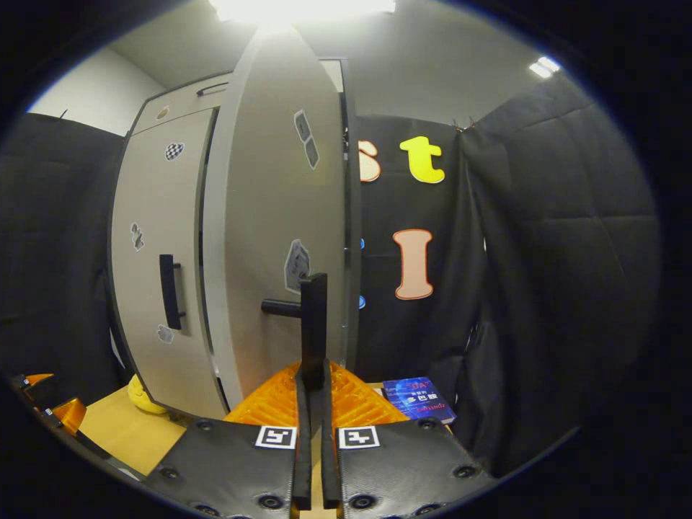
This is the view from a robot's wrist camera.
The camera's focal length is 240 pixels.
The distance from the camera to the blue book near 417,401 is 22.1 in.
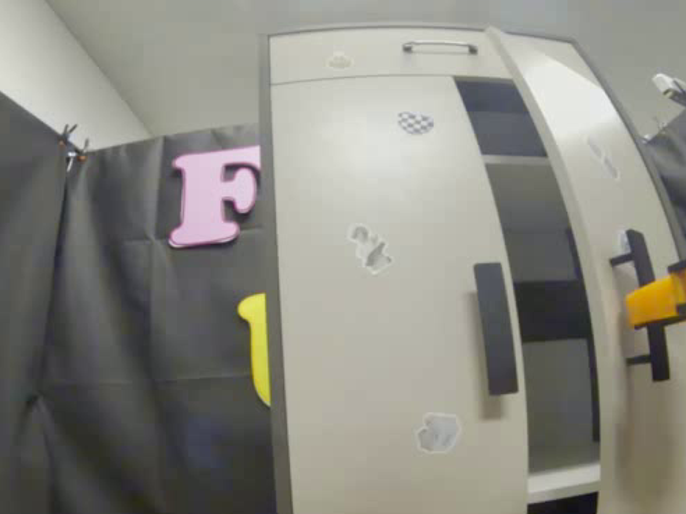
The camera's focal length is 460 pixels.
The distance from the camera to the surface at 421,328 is 18.7 in.
